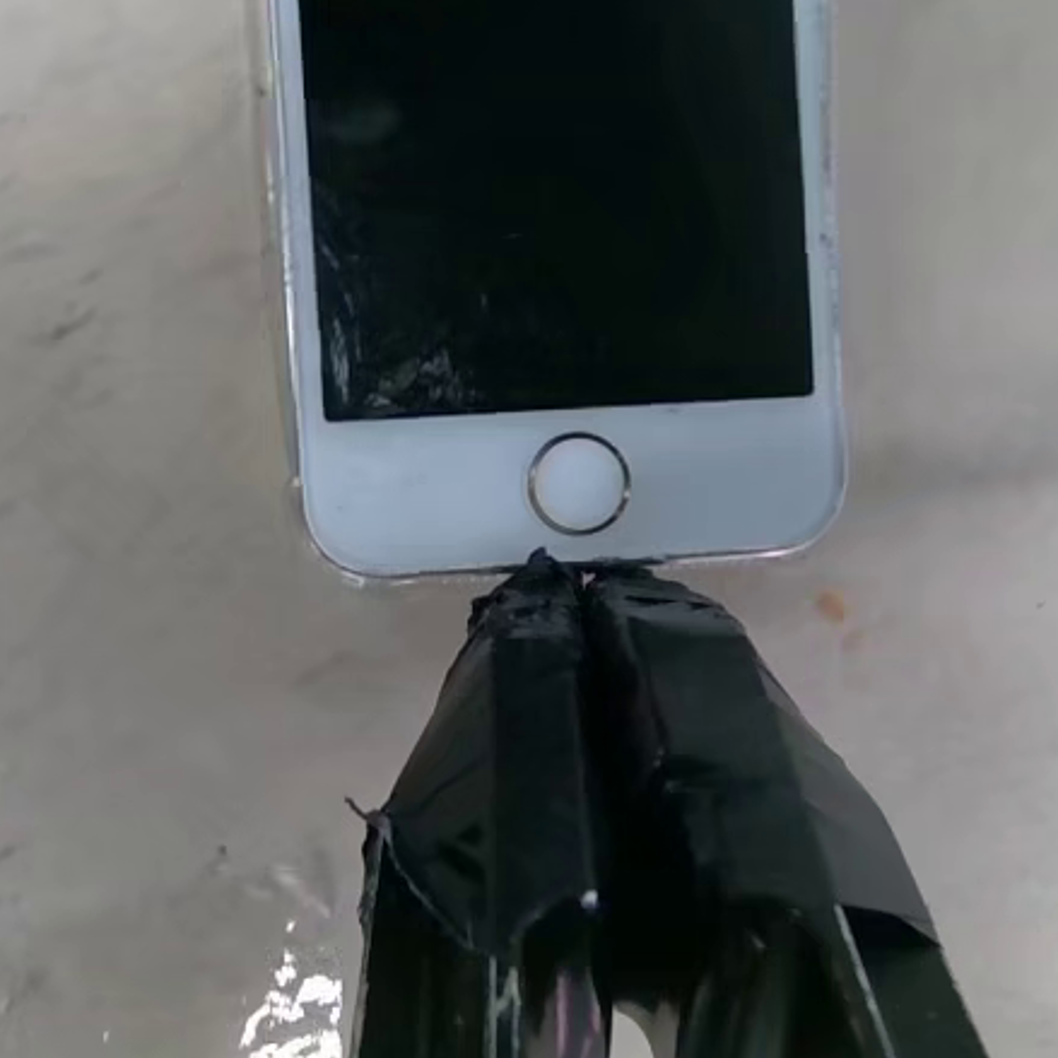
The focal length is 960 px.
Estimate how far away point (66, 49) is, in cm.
9.7
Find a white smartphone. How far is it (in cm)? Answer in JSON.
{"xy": [553, 150], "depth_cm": 9.6}
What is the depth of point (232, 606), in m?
0.105
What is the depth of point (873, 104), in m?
0.105
